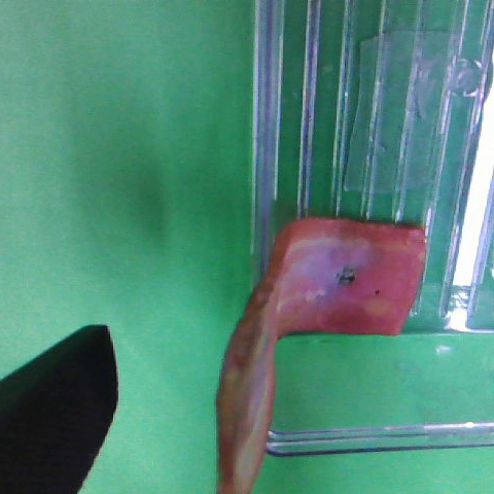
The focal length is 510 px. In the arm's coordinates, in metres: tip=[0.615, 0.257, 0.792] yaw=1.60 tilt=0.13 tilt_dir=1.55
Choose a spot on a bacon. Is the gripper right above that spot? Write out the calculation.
Bacon: at (341, 288)
Going straight down, the gripper lands at: (284, 267)
Error right in the image ≈ 0.021 m
Error up in the image ≈ -0.013 m
Image right, in the arm's axes = (cos(yaw), sin(yaw)) = (cos(1.60), sin(1.60)) = (-0.029, 1.000)
Image up, in the arm's axes = (-sin(yaw), cos(yaw)) = (-1.000, -0.029)
Move = error right × image right + error up × image up = 0.021 × (-0.029, 1.000) + (-0.013) × (-1.000, -0.029) = (0.012, 0.021) m
Goal = tip + move = (0.615, 0.257) + (0.012, 0.021) = (0.627, 0.278) m
Distance to move = √(0.012² + 0.021²) = 0.024 m
Lined up (within 0.02 m)? 0.024 ≥ 0.02, so no
